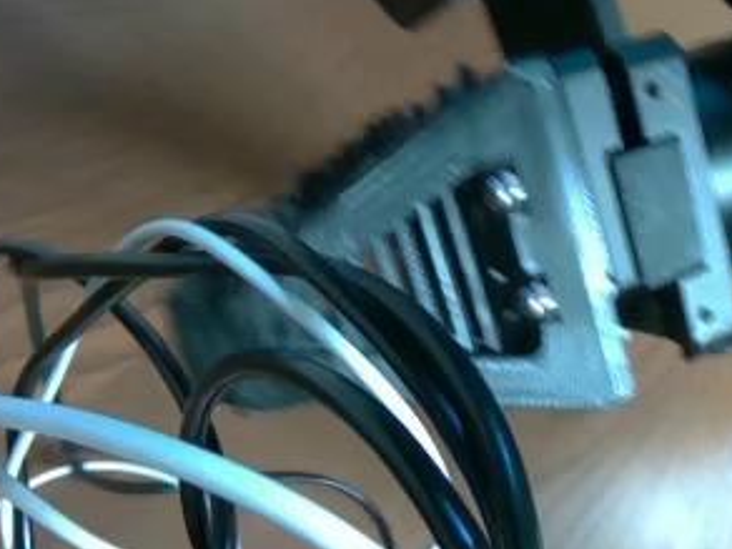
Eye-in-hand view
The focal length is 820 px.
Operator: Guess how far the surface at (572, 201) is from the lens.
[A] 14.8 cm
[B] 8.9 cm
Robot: [A]
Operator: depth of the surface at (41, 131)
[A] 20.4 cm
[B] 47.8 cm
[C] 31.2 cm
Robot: [B]
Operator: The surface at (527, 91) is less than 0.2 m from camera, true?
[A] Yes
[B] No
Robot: [A]
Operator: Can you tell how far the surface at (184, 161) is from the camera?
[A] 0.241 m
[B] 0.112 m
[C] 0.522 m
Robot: [C]
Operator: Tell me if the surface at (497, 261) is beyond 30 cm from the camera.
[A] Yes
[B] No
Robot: [B]
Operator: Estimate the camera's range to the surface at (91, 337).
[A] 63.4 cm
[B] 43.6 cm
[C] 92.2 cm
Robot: [B]
